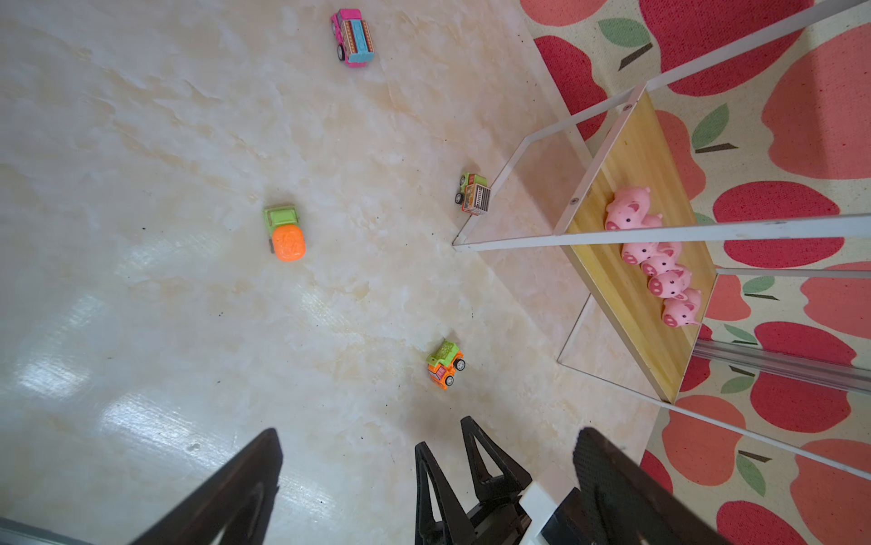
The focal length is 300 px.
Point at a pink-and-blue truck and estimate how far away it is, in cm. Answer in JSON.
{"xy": [355, 50], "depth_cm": 29.2}
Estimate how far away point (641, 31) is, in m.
0.398
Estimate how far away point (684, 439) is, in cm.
69.8
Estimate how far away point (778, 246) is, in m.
0.509
